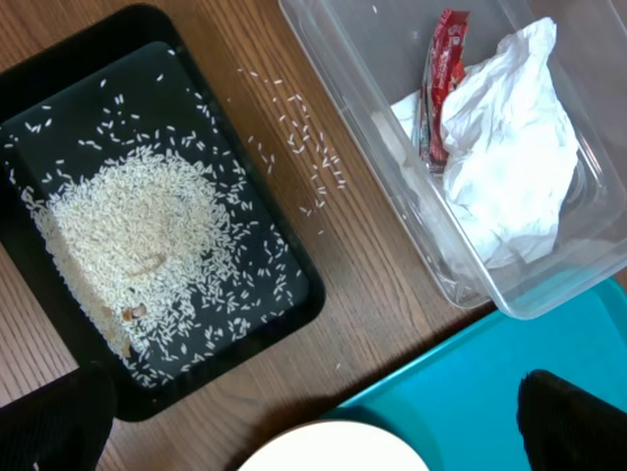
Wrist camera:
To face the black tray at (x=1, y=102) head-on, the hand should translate 0.247 meters to the left and 0.023 meters up.
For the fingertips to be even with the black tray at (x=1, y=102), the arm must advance 0.267 meters.
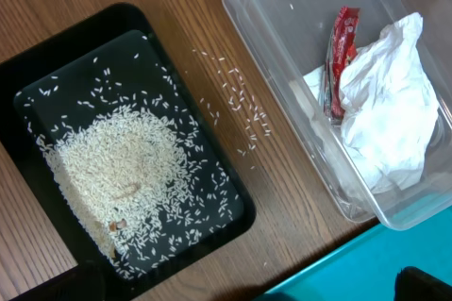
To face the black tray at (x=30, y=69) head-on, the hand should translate 0.239 meters to the left and 0.027 meters up.
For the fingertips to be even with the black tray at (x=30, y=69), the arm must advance 0.271 meters.
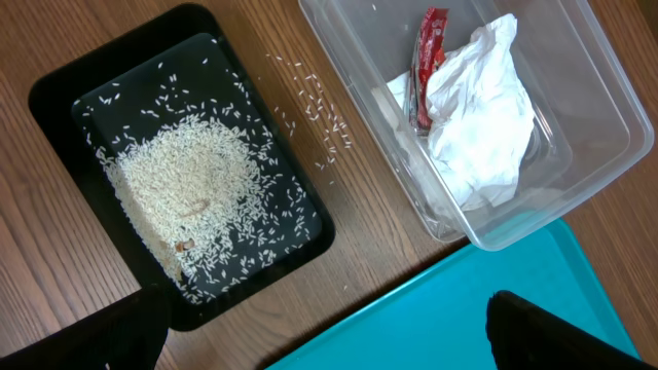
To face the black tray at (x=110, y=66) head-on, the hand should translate 0.220 meters to the left and 0.035 meters up.
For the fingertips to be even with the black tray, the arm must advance 0.278 meters.
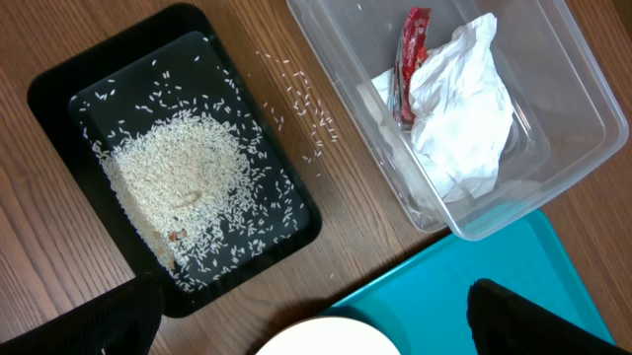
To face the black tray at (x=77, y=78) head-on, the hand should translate 0.247 meters to the left and 0.022 meters up.
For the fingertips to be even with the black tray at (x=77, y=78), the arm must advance 0.267 meters.
